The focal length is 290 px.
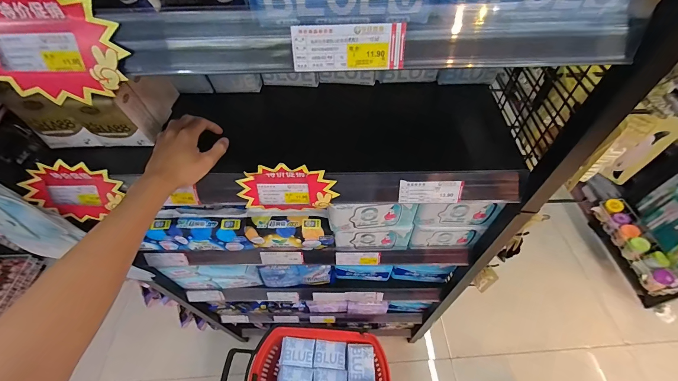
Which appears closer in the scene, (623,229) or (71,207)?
(71,207)

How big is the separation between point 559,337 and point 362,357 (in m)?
1.252

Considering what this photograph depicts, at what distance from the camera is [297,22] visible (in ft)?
0.886

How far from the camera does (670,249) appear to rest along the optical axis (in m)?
1.198

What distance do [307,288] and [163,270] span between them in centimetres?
37.8

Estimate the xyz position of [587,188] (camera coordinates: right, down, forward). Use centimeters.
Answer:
(136.9, -1.3, 160.8)

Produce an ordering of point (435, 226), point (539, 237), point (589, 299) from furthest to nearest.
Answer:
point (539, 237) > point (589, 299) > point (435, 226)

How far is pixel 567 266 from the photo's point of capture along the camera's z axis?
156.7 cm

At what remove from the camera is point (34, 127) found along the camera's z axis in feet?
1.508

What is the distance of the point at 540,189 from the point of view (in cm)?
41.1

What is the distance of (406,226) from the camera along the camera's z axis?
566mm

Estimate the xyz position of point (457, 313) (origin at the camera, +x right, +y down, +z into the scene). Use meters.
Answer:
(0.774, 0.804, 1.907)

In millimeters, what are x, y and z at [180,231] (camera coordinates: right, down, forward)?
(-303, 79, 560)

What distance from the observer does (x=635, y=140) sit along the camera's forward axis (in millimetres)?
408

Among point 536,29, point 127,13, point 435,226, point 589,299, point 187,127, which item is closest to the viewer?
point 127,13

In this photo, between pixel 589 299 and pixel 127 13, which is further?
pixel 589 299

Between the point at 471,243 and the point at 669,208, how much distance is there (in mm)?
1219

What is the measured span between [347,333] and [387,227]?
0.668 meters

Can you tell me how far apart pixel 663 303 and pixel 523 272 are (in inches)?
21.90

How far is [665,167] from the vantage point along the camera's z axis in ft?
4.046

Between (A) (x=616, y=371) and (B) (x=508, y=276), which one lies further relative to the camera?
(B) (x=508, y=276)

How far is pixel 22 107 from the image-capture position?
43.7 centimetres

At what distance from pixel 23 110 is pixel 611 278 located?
2112mm
